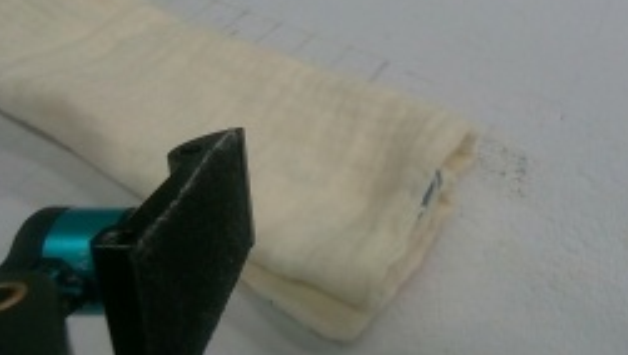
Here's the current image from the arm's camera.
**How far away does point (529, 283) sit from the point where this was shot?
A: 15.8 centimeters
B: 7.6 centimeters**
A

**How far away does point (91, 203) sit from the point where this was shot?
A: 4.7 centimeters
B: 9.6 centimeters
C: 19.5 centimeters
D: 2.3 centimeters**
C

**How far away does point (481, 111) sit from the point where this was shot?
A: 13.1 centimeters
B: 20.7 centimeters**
B

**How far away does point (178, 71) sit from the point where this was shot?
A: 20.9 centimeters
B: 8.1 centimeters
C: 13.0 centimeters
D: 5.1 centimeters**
A

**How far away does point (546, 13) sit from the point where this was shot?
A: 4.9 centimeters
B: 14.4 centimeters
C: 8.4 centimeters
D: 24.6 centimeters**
D

